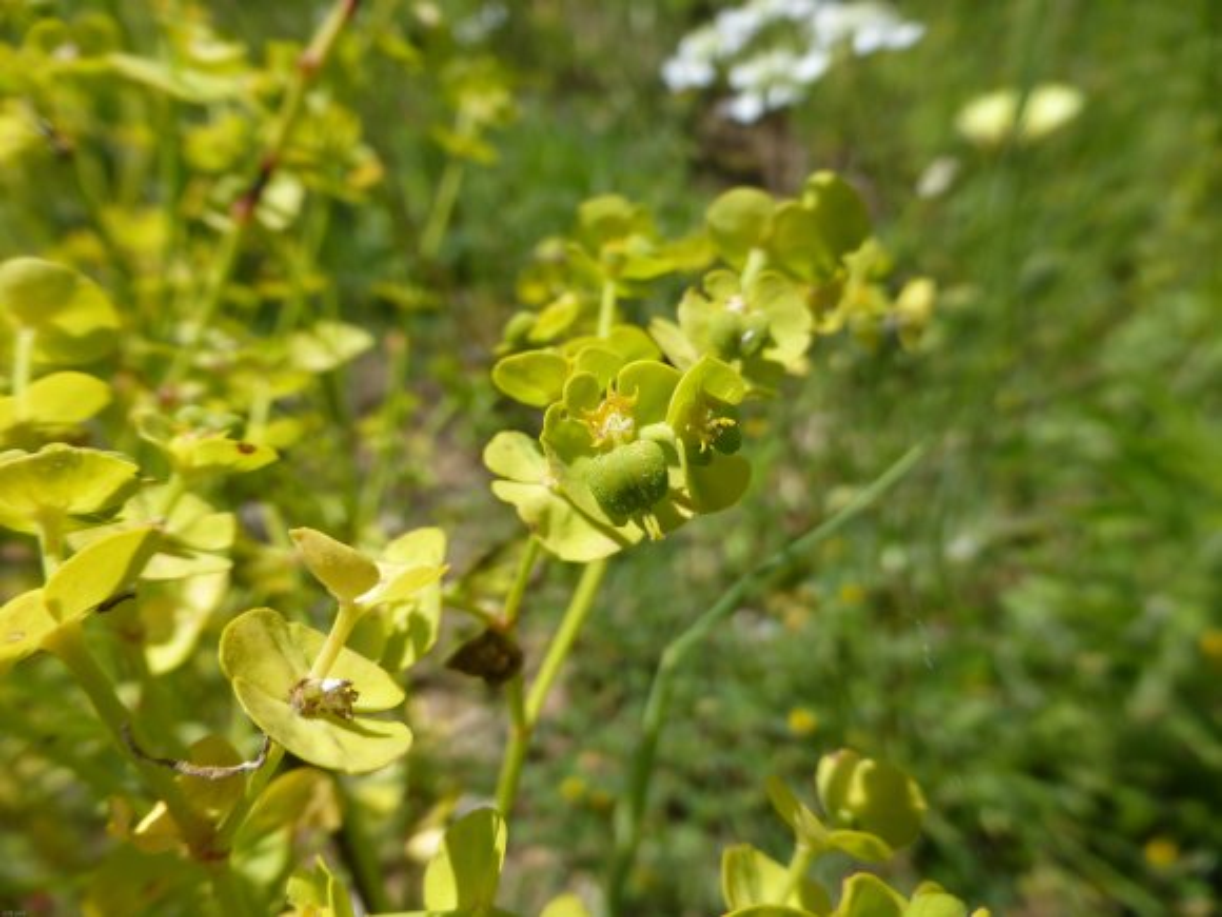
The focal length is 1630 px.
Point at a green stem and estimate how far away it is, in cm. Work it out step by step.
Position in the image: (687, 644)
Opposite edges: (607, 905), (919, 445)
Size in pixels = sqrt((919 - 607)^2 + (905 - 445)^2) = 556 px
Real size ≈ 3.8 cm
Distance from the camera = focal length * real size / size in pixels = 1630 * 3.8 / 556 = 11.1 cm
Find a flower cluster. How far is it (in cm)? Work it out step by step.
Position in the image: (675, 367)
Opposite edges: (502, 498), (860, 203)
Size in pixels = sqrt((860 - 502)^2 + (498 - 203)^2) = 464 px
Real size ≈ 3.0 cm
Distance from the camera = focal length * real size / size in pixels = 1630 * 3.0 / 464 = 10.5 cm
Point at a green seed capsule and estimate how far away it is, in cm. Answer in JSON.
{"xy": [628, 479], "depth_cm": 9.3}
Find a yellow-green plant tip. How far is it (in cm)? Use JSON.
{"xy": [336, 563], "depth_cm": 9.3}
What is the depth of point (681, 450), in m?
0.099
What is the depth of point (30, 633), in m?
0.090
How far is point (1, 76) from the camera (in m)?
0.137
